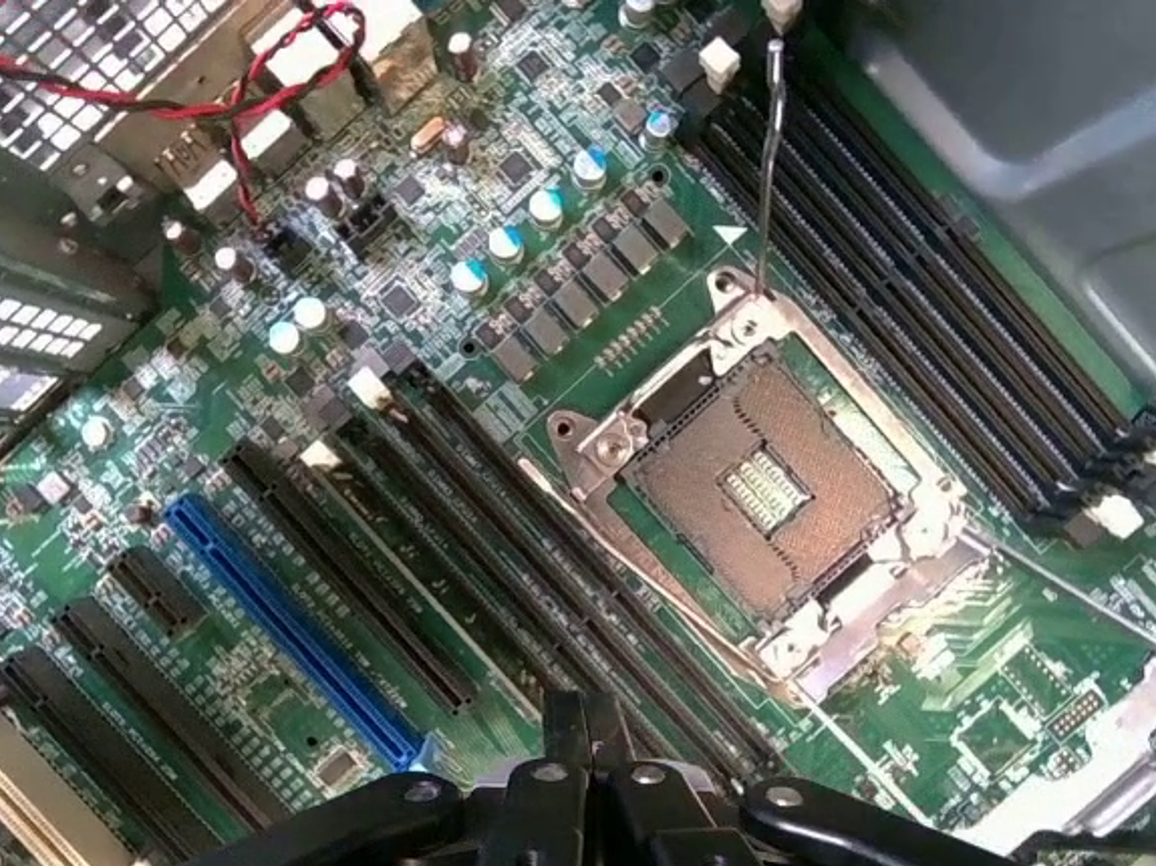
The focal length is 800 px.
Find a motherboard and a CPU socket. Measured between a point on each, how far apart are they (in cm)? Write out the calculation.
Motherboard: at (542, 262), depth ≈ 20.7 cm
CPU socket: at (766, 496), depth ≈ 20.8 cm
Offset across the image ≈ 8.5 cm
Depth offset = 20.8 − 20.7 = 0.1 cm
Distance = √(offset across the image² + depth offset²) = √(8.5² + 0.1²) = 8.5 cm
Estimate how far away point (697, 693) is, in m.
0.21
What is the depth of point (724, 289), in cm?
20.8
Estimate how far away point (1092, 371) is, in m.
0.21
